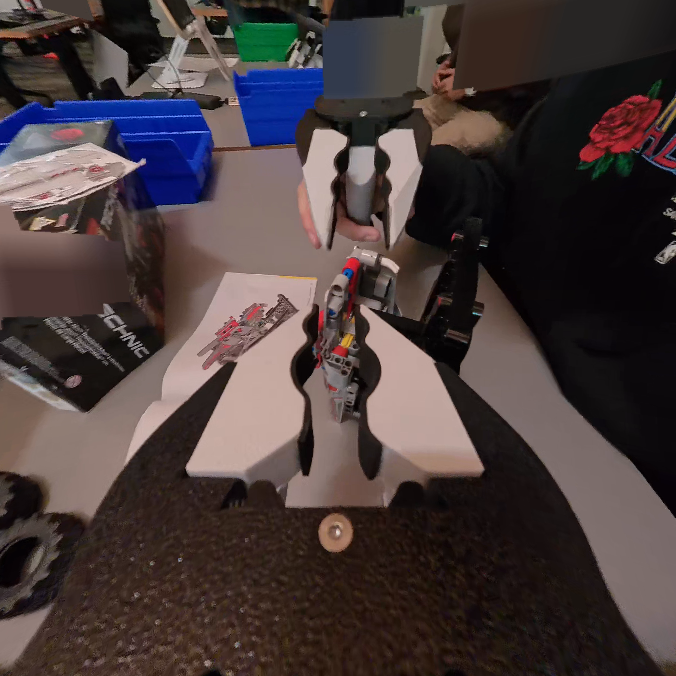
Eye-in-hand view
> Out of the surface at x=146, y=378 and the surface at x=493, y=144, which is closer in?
surface at x=146, y=378
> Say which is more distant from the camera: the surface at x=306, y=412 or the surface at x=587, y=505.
surface at x=587, y=505
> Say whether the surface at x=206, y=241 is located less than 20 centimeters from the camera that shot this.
no
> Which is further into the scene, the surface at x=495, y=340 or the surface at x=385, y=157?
surface at x=495, y=340
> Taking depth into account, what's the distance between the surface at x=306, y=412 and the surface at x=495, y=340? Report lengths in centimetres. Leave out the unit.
31.4
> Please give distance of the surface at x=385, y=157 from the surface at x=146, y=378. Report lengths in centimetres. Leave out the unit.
29.6
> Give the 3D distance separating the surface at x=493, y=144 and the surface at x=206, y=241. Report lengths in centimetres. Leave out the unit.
90.5
